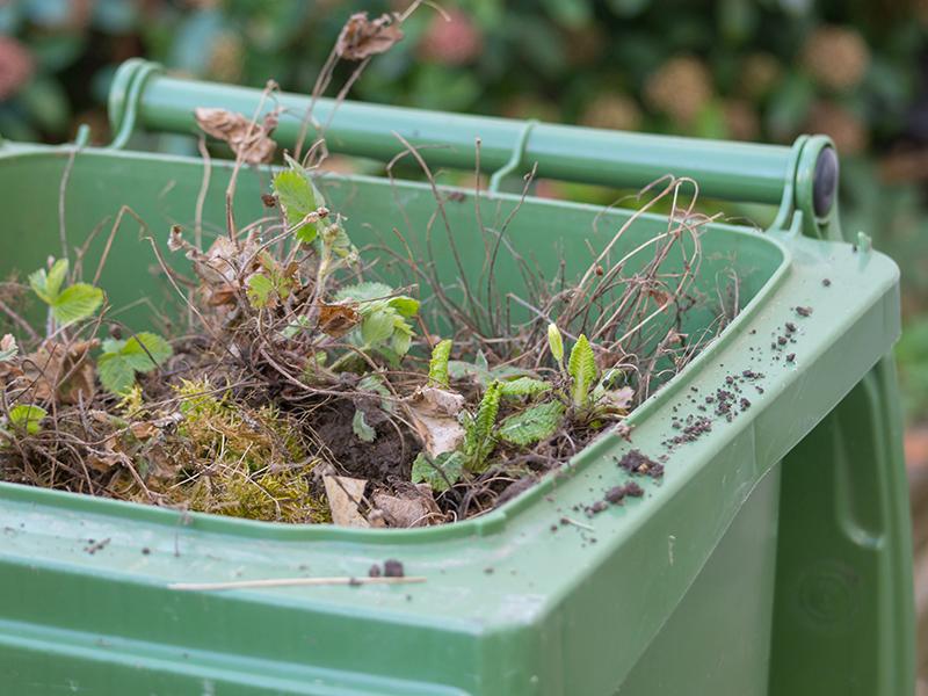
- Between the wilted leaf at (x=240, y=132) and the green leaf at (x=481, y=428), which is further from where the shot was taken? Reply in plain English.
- Of the green leaf at (x=481, y=428) and the wilted leaf at (x=240, y=132), the camera is farther from the wilted leaf.
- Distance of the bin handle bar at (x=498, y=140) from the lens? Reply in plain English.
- The camera is separated from the bin handle bar at (x=498, y=140) by 1.49 metres.
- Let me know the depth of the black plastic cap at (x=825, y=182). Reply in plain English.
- Measured from the camera, the black plastic cap at (x=825, y=182) is 1.41 metres away.
